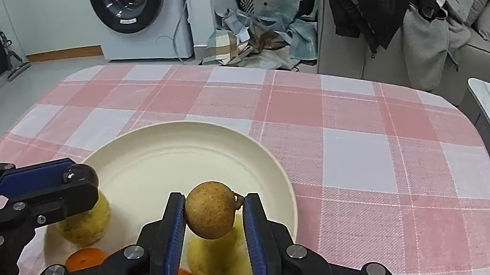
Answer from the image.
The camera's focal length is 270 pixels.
Input: Which side edge of the image, right or left, would the plate near 151,161 reach if pushed sideways along the longest route out?
Output: right
Input: If the small fruit near 211,204 slid into the pale yellow fruit near 82,229, which way would the pale yellow fruit near 82,229 get knocked from the camera's view, right or left?
Output: left
Input: With depth measured from the camera, does `depth(the pale yellow fruit near 82,229) > depth(the small fruit near 211,204)` hold?
Output: yes
Input: From the camera's view, the pale yellow fruit near 82,229 is on which side of the small fruit near 211,204: left or right?
Output: left
Input: If the true camera distance of the small fruit near 211,204 were mistakenly recorded as the distance of the pale yellow fruit near 82,229, would the recorded value for the pale yellow fruit near 82,229 be too high or too low?
Output: too low
